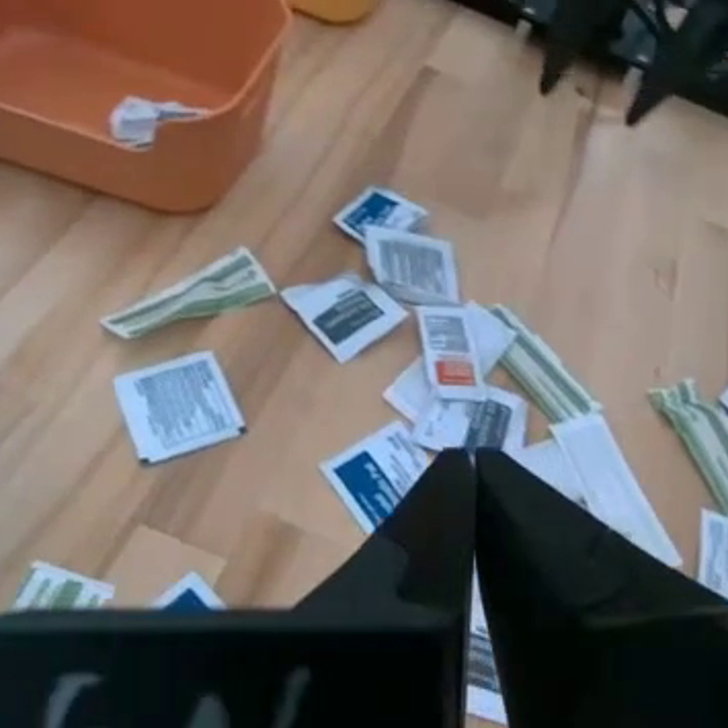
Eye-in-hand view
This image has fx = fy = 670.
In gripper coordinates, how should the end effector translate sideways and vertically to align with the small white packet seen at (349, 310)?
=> In the end effector's frame, pointing the fingers straight at the small white packet seen at (349, 310) calls for a shift of 0.048 m left and 0.041 m down.
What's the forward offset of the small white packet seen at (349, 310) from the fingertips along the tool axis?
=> The small white packet seen at (349, 310) is 0.260 m ahead.
